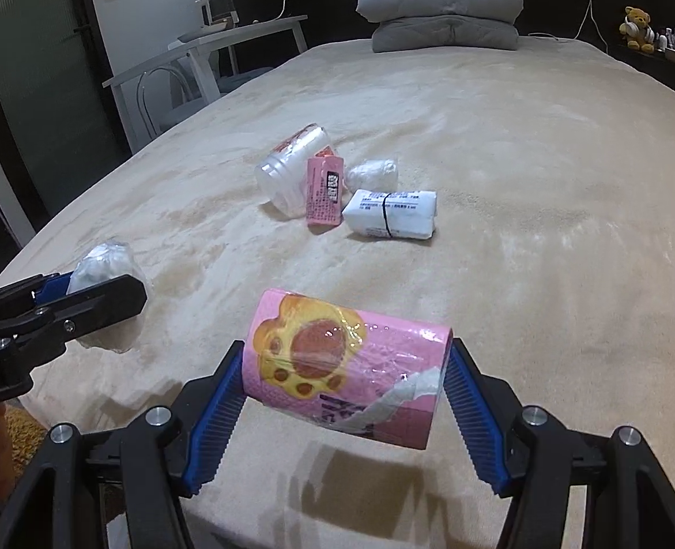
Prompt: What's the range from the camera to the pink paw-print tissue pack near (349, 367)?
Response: 0.093 m

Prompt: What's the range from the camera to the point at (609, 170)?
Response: 0.302 m

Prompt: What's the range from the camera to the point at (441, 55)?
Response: 0.984 m

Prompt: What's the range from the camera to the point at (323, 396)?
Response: 0.095 m

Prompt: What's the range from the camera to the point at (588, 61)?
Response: 0.800 m

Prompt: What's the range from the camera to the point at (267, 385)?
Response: 0.102 m

